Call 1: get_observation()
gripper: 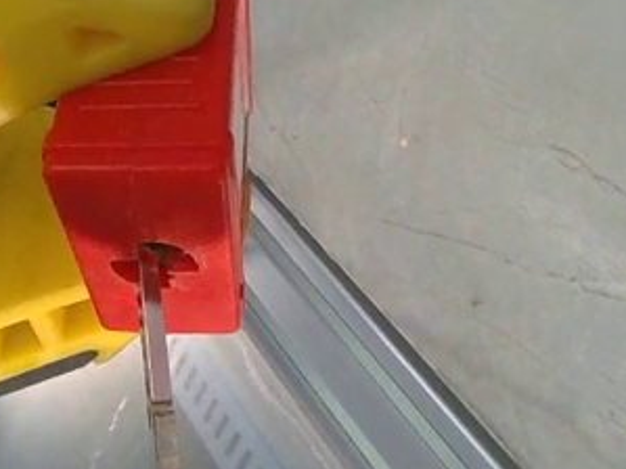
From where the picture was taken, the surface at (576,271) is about 11 in away.
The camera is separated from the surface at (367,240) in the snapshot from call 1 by 13 in.
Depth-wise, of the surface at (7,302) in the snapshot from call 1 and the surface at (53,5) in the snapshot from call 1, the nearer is the surface at (53,5) in the snapshot from call 1.
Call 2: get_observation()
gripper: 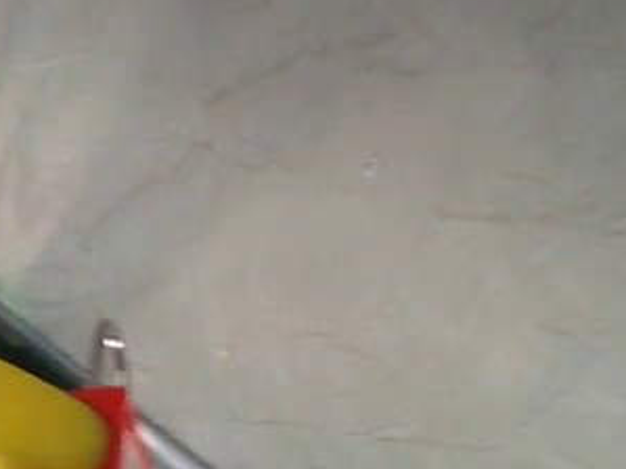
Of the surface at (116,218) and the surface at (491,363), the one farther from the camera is the surface at (116,218).
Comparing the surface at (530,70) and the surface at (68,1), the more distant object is the surface at (68,1).
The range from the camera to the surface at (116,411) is 7 in.
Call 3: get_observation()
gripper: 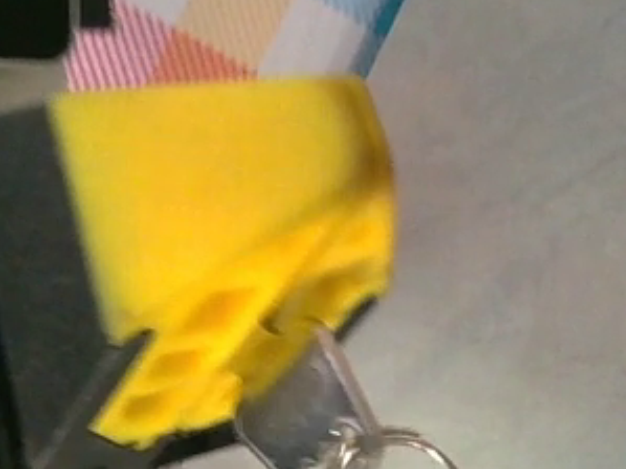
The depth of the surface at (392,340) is 22 in.
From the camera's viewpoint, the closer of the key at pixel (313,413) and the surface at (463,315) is the key at pixel (313,413).
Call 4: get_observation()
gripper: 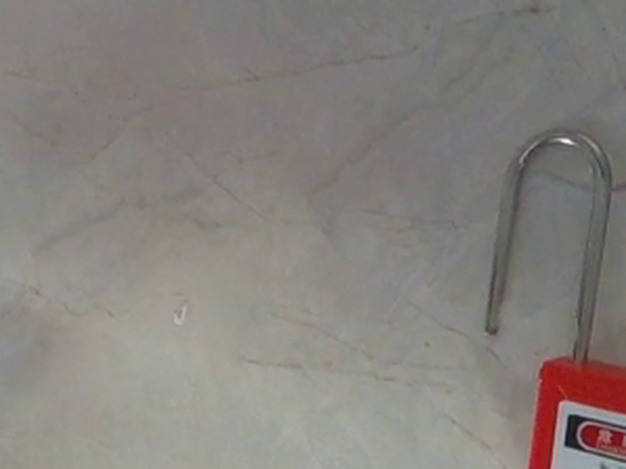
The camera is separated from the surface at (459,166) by 10 in.
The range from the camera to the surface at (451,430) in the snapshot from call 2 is 12 in.
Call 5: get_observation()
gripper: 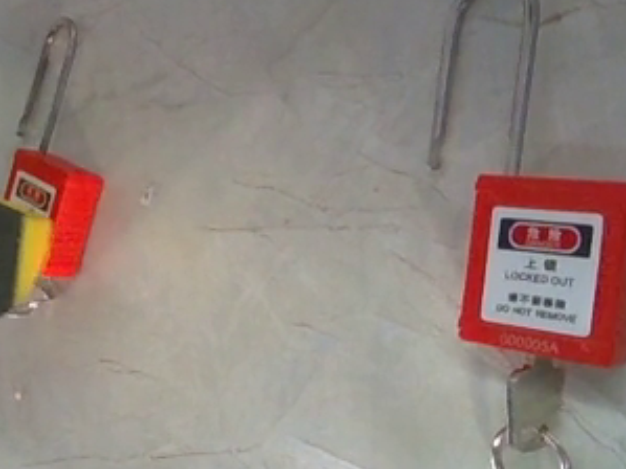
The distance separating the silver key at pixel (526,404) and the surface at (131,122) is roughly 7 in.
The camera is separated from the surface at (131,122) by 13 in.
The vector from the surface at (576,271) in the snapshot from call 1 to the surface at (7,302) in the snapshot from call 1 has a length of 8 in.
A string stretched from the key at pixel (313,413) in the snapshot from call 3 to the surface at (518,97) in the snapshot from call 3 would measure 18 in.
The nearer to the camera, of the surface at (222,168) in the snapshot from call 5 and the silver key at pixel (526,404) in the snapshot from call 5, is the silver key at pixel (526,404) in the snapshot from call 5.
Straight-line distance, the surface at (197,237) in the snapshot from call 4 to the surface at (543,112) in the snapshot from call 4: 5 in.
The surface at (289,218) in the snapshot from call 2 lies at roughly 13 in from the camera.
